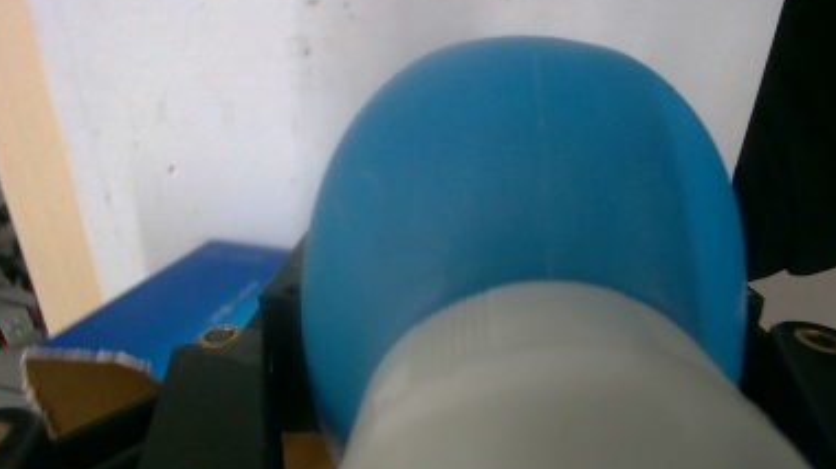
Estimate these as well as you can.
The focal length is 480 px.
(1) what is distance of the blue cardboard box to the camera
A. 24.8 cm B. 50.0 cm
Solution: A. 24.8 cm
